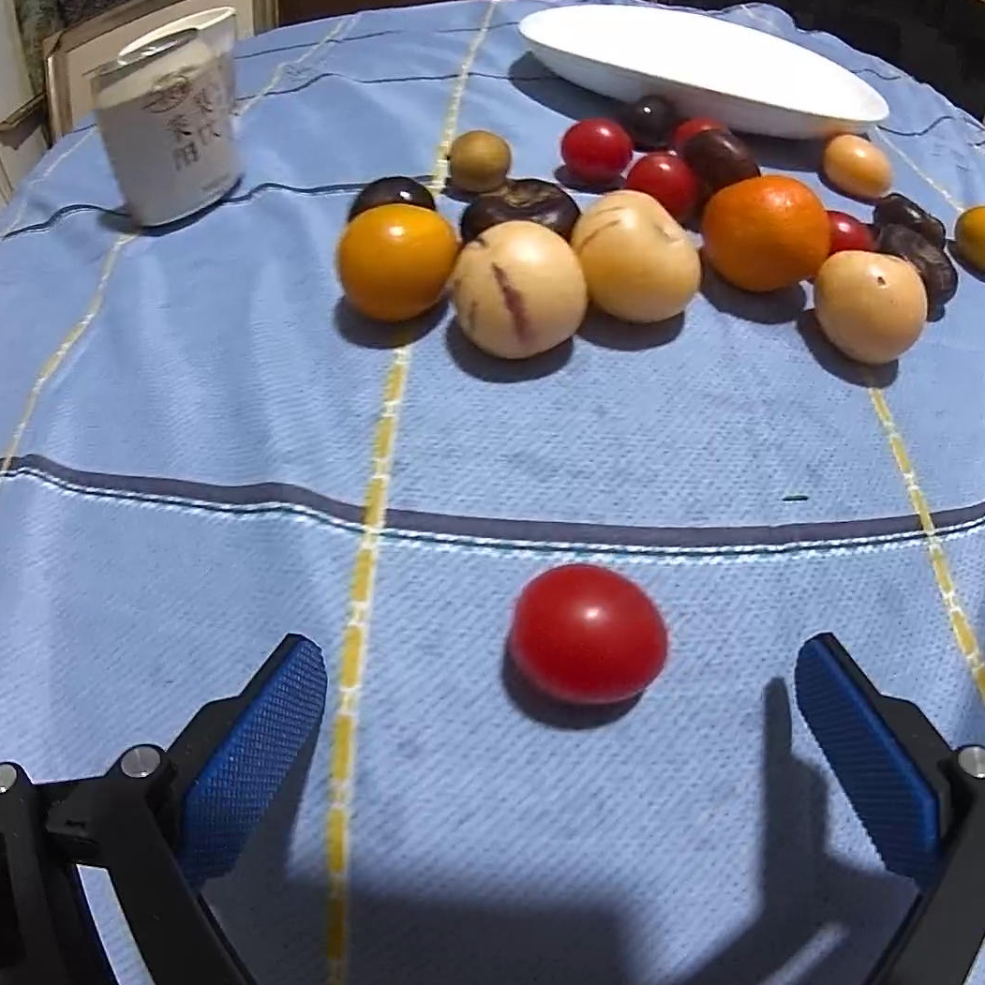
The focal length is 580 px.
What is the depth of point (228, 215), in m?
0.22
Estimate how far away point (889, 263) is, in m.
0.16
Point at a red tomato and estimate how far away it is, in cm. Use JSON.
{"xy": [585, 631], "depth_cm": 10.1}
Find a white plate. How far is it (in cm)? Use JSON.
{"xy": [752, 81], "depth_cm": 34.3}
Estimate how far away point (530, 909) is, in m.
0.09
